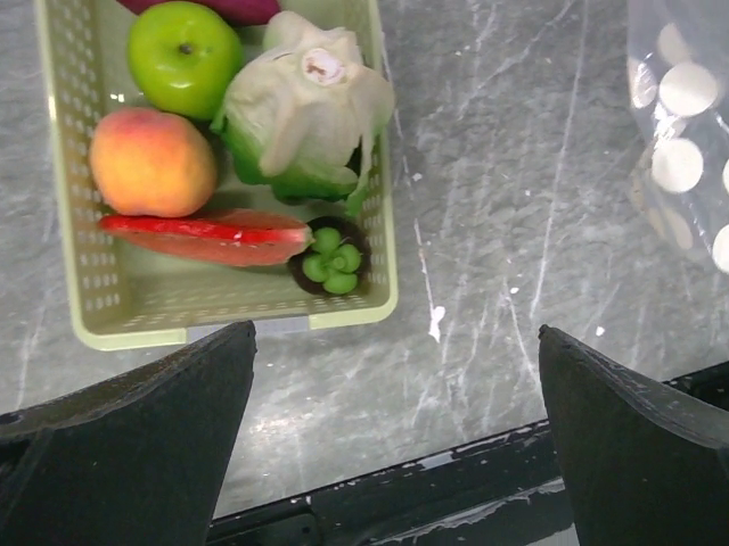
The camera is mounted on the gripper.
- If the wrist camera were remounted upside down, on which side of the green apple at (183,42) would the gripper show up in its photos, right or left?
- Left
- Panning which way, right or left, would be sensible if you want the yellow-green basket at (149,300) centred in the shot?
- Left
